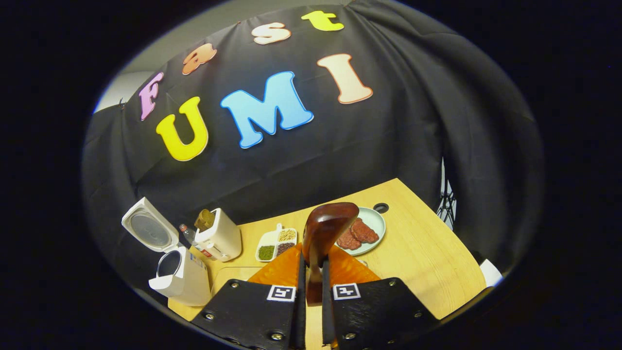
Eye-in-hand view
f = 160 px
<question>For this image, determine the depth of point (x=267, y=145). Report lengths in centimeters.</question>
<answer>64 centimeters</answer>
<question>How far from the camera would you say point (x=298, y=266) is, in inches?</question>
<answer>4 inches</answer>
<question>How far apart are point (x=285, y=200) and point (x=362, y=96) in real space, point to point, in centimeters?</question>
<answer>66 centimeters</answer>
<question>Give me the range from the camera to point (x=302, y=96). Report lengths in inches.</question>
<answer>23 inches</answer>
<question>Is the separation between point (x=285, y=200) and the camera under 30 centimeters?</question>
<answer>no</answer>
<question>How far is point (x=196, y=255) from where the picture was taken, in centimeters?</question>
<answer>53 centimeters</answer>
